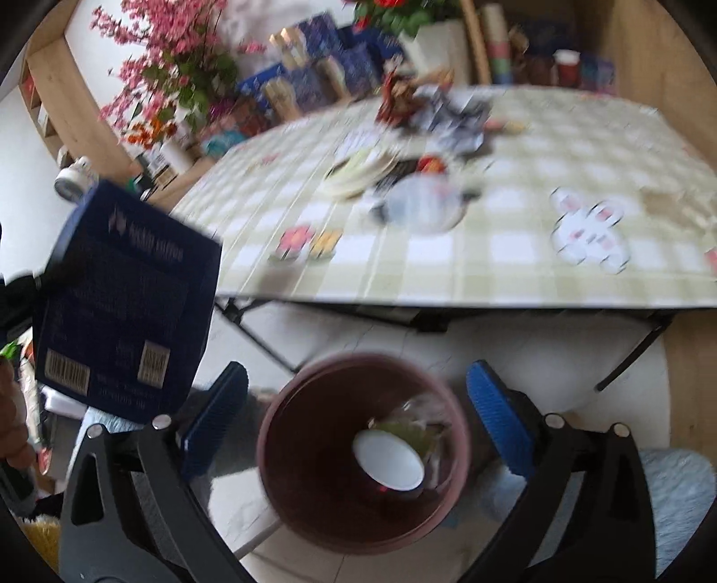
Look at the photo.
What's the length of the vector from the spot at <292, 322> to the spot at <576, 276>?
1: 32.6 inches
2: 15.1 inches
1: 32.6 inches
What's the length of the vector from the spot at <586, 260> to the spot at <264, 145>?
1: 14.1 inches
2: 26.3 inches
2: 26.3 inches
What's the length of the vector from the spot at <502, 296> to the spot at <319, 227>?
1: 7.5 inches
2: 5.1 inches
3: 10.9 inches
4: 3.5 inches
1: 7.5 inches
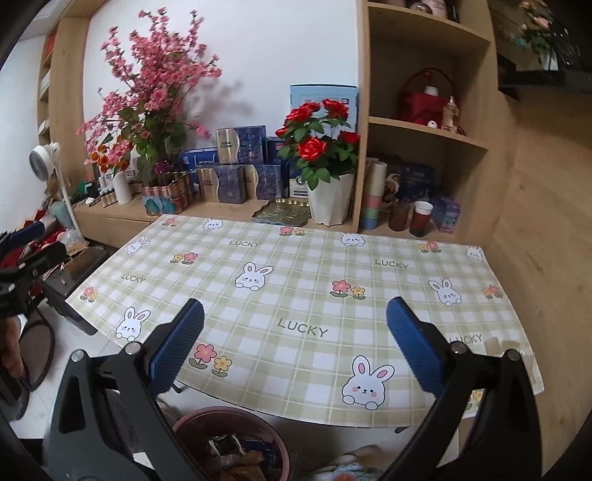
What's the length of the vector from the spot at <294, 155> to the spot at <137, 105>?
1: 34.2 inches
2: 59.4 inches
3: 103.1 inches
1: 34.2 inches
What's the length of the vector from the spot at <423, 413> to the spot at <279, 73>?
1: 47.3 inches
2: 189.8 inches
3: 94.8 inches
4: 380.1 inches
1: 47.3 inches
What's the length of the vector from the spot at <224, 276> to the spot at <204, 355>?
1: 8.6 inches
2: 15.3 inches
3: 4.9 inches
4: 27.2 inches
1: 8.6 inches
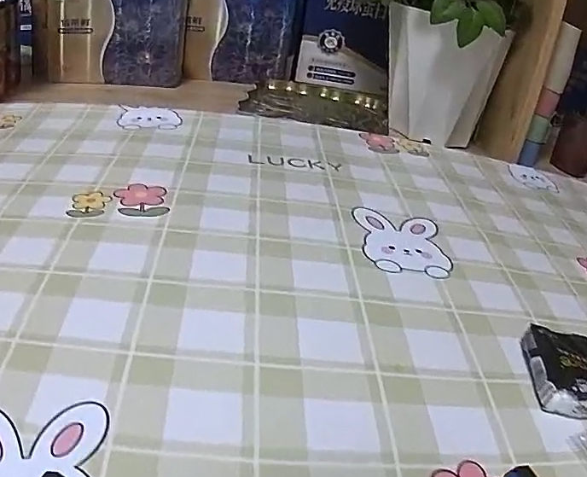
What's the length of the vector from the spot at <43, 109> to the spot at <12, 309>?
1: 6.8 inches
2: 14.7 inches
2: 14.7 inches
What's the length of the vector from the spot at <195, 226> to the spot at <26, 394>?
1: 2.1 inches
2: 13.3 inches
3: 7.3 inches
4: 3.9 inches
3: 7.3 inches
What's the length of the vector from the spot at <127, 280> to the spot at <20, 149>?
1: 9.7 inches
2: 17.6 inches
1: 9.7 inches
